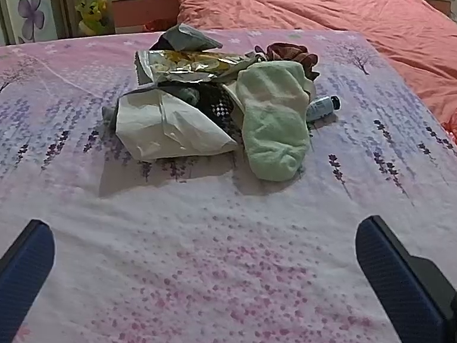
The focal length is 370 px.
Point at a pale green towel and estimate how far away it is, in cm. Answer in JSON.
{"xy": [273, 91], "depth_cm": 34.4}
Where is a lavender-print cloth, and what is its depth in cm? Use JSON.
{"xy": [200, 284], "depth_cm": 23.3}
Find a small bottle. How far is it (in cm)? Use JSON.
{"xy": [329, 104], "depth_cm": 39.1}
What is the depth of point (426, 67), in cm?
107.4
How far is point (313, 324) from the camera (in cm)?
20.1
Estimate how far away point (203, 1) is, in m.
1.64
